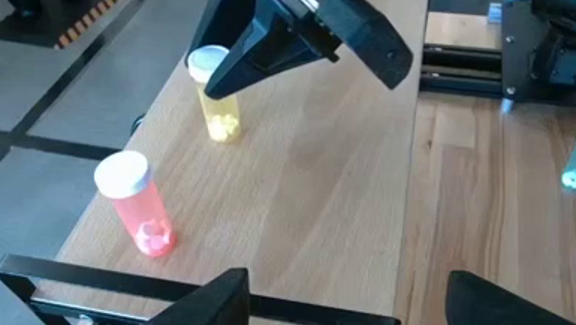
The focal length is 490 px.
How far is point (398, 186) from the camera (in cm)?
30.1
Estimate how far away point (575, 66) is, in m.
0.524
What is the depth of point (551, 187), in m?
0.484
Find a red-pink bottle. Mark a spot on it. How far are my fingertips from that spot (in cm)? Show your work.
Where the fingertips would meet: at (357, 294), depth ≈ 11.0 cm
Red-pink bottle: at (121, 175), depth ≈ 23.9 cm
Ahead = object depth − fingertip depth = 23.9 − 11.0 = 12.9 cm
Right of the fingertips ≈ -10.4 cm
Down from the fingertips ≈ -3.5 cm
Straight-line distance = √(ahead² + right² + down²) = √(12.9² + (-10.4)² + (-3.5)²) = 16.9 cm
